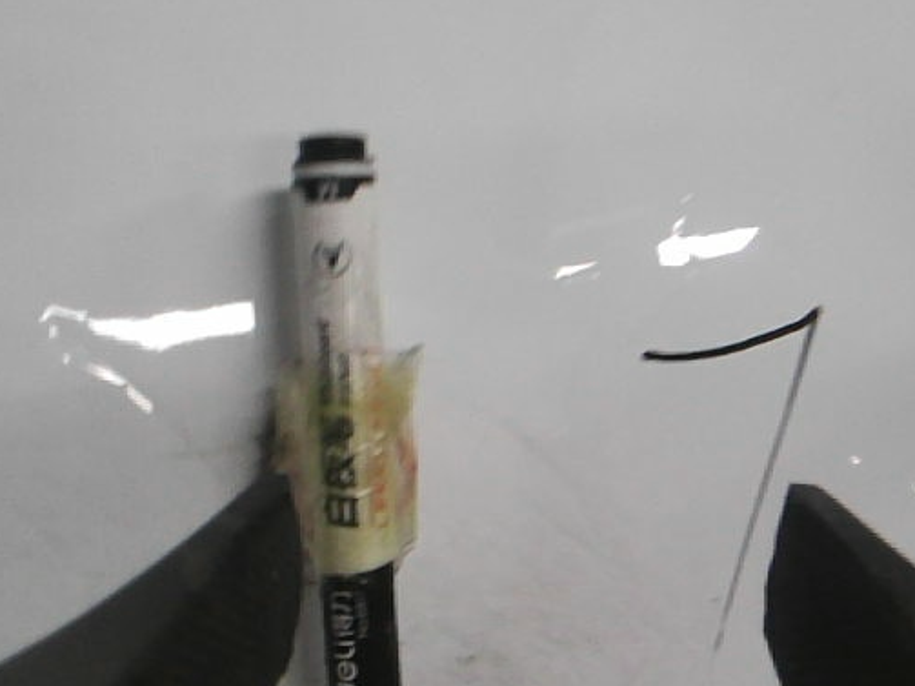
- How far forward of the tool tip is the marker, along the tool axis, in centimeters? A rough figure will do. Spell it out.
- six centimetres
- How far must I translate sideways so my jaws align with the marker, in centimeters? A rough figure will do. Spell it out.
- four centimetres left
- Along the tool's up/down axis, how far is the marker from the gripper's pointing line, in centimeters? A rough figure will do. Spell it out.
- three centimetres up
